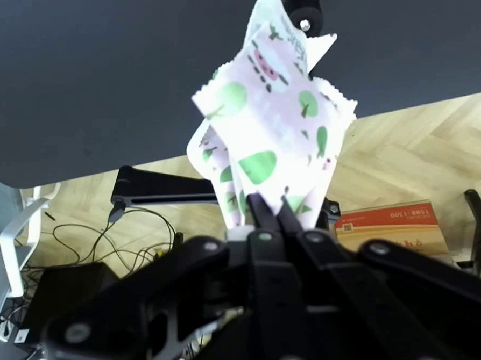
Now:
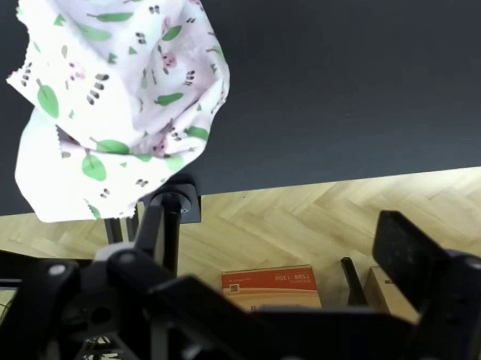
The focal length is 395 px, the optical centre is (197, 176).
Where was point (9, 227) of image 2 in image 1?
hidden
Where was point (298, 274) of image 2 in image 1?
[416, 210]
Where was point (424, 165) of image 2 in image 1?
out of view
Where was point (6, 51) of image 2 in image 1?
[172, 20]
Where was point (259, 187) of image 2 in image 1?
[390, 110]
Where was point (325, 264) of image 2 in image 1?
[446, 198]
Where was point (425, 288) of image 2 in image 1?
on the gripper
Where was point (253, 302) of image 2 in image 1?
[368, 239]
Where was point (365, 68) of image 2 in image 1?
out of view
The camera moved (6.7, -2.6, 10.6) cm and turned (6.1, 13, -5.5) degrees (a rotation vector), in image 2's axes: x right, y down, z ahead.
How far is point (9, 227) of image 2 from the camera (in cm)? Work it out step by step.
Match in image 1: hidden, so can't triangulate
Depth ≈ 171.0 cm
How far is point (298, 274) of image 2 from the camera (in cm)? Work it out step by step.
Match in image 1: (416, 210)
Lens distortion: small
Without the rotation = (416, 210) rotated by (-6.1, -13, 5.5) degrees = (307, 263)
Disparity in y = 263 − 274 = -11 px
Pixels from centre = 263 − 176 = 87 px
Depth = (focal length × move down − pixels from centre × move ahead) ÷ disparity = (395 × (-2.6) − 87 × 10.6) ÷ (-11) = (-1027 − 922.2) ÷ (-11) = -1949.2 ÷ (-11) = 177.2 cm
